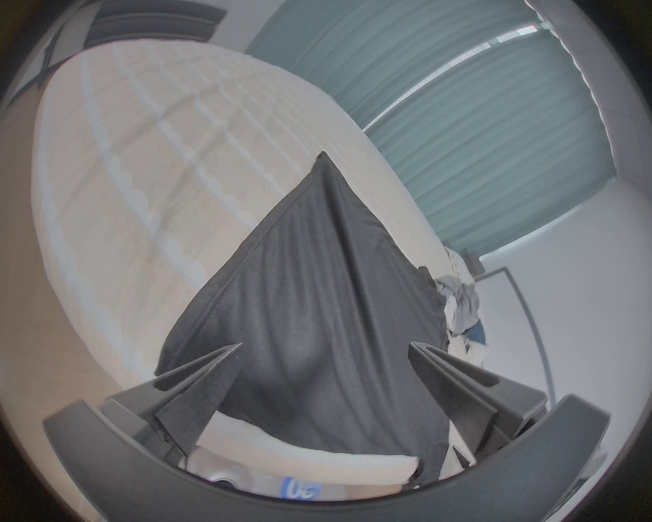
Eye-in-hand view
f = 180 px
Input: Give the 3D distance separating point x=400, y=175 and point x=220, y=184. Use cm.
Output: My estimate is 159.8 cm.
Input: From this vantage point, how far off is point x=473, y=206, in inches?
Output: About 50.6 in from the camera.
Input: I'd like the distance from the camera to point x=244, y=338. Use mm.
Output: It's roughly 117 mm from the lens.
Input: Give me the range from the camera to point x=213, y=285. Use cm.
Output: The camera is 12.0 cm from point x=213, y=285.
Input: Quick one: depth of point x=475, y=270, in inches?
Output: Looks like 54.4 in.
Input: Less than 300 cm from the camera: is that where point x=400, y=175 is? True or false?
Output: True.
